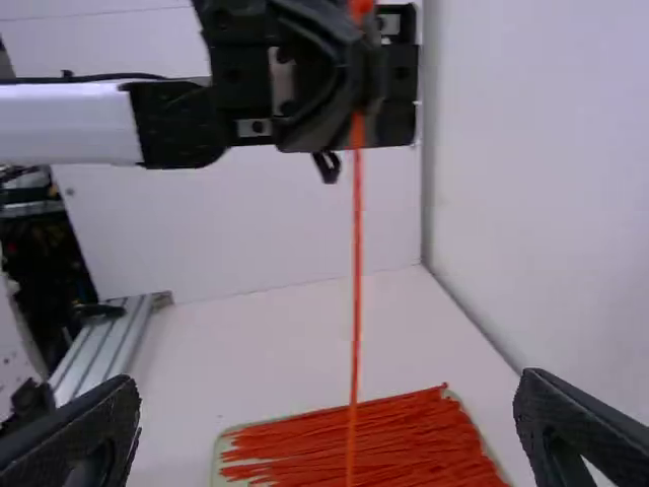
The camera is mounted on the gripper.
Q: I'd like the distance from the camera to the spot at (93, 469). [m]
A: 0.081 metres.
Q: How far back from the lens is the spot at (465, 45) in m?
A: 0.715 metres.
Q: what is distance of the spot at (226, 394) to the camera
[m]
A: 0.665 metres.
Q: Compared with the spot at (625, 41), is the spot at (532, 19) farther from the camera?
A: Yes.
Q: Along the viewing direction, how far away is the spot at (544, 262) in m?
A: 0.593 metres.
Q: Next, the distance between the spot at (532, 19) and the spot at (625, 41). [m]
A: 0.160 metres.
